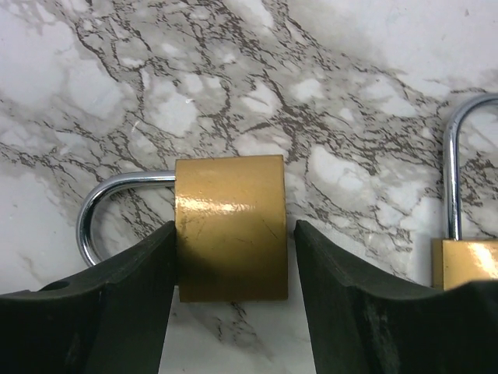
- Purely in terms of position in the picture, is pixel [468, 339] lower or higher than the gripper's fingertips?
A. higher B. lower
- B. lower
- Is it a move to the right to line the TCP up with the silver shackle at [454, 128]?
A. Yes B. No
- A. Yes
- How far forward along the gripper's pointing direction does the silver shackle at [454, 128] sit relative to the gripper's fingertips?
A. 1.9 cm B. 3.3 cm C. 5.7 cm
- B. 3.3 cm
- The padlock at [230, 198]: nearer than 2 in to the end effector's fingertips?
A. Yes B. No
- A. Yes
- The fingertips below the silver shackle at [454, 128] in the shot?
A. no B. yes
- B. yes
